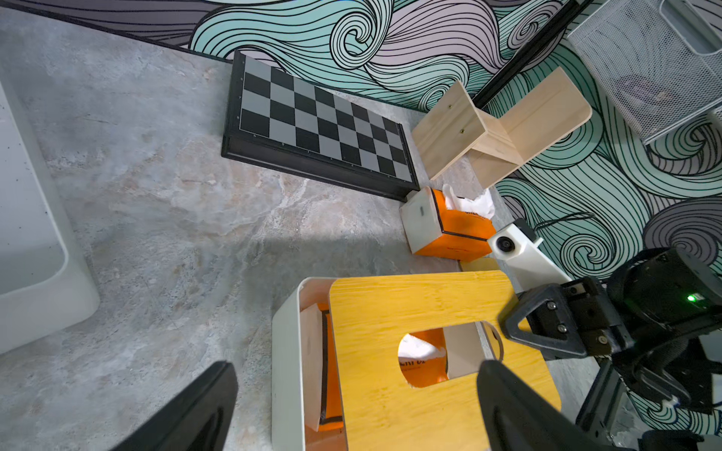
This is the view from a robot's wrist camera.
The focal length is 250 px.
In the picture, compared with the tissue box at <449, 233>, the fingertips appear lower.
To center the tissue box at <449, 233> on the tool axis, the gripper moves 14.0 cm to the right and 8.8 cm down.
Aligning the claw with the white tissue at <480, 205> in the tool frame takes 20.4 cm to the right and 6.7 cm down.
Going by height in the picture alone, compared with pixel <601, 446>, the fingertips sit higher.
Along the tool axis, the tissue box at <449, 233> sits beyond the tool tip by 27.2 cm.
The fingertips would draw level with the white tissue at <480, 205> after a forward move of 32.7 cm.
